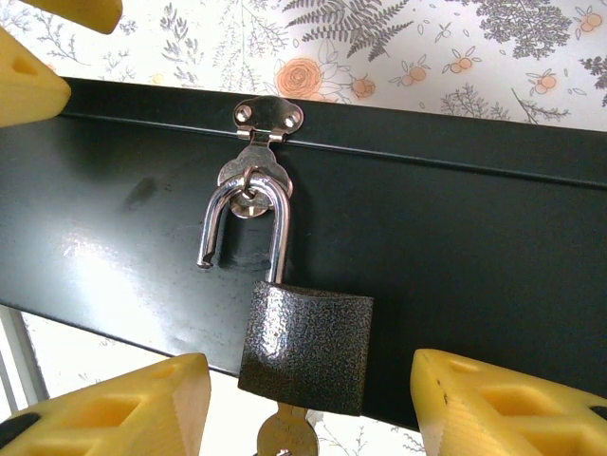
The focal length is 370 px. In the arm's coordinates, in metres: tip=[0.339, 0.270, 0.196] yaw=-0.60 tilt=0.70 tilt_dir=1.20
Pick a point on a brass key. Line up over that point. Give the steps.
Brass key: pixel (285, 435)
Spot straight below the gripper: (311, 369)
Offset right in the image ≈ -0.006 m
Offset up in the image ≈ -0.014 m
Image right, in the arm's axes = (cos(yaw), sin(yaw)) = (cos(-0.60), sin(-0.60)) = (0.825, -0.565)
Image up, in the arm's axes = (-sin(yaw), cos(yaw)) = (0.565, 0.825)
Move = offset right * image right + offset up * image up = -0.006 * (0.825, -0.565) + (-0.014) * (0.565, 0.825) = (-0.013, -0.008) m
New position = tip + move = (0.339, 0.270) + (-0.013, -0.008) = (0.326, 0.262) m
Distance to move = sqrt((-0.013)^2 + (-0.008)^2) = 0.015 m
Lined up before moving (within 0.02 m)? 0.015 < 0.02, so yes
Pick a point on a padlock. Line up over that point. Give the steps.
Padlock: pixel (308, 347)
Spot straight below the gripper: (311, 369)
Offset right in the image ≈ 0.001 m
Offset up in the image ≈ 0.007 m
Image right, in the arm's axes = (cos(yaw), sin(yaw)) = (cos(-0.60), sin(-0.60)) = (0.825, -0.565)
Image up, in the arm's axes = (-sin(yaw), cos(yaw)) = (0.565, 0.825)
Move = offset right * image right + offset up * image up = 0.001 * (0.825, -0.565) + 0.007 * (0.565, 0.825) = (0.005, 0.005) m
New position = tip + move = (0.339, 0.270) + (0.005, 0.005) = (0.344, 0.275) m
Distance to move = sqrt(0.005^2 + 0.005^2) = 0.007 m
Lined up before moving (within 0.02 m)? 0.007 < 0.02, so yes
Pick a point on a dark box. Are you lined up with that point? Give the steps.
Dark box: pixel (455, 247)
Spot straight below the gripper: (311, 369)
Offset right in the image ≈ 0.039 m
Offset up in the image ≈ 0.032 m
Image right, in the arm's axes = (cos(yaw), sin(yaw)) = (cos(-0.60), sin(-0.60)) = (0.825, -0.565)
Image up, in the arm's axes = (-sin(yaw), cos(yaw)) = (0.565, 0.825)
Move = offset right * image right + offset up * image up = 0.039 * (0.825, -0.565) + 0.032 * (0.565, 0.825) = (0.050, 0.004) m
New position = tip + move = (0.339, 0.270) + (0.050, 0.004) = (0.389, 0.274) m
Distance to move = sqrt(0.050^2 + 0.004^2) = 0.050 m
Lined up (within 0.02 m)? 0.050 >= 0.02, so no
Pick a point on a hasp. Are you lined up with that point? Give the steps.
Hasp: pixel (268, 116)
Spot straight below the gripper: (311, 369)
Offset right in the image ≈ -0.012 m
Offset up in the image ≈ 0.073 m
Image right, in the arm's axes = (cos(yaw), sin(yaw)) = (cos(-0.60), sin(-0.60)) = (0.825, -0.565)
Image up, in the arm's axes = (-sin(yaw), cos(yaw)) = (0.565, 0.825)
Move = offset right * image right + offset up * image up = -0.012 * (0.825, -0.565) + 0.073 * (0.565, 0.825) = (0.031, 0.067) m
New position = tip + move = (0.339, 0.270) + (0.031, 0.067) = (0.370, 0.337) m
Distance to move = sqrt(0.031^2 + 0.067^2) = 0.074 m
Lined up (within 0.02 m)? 0.074 >= 0.02, so no
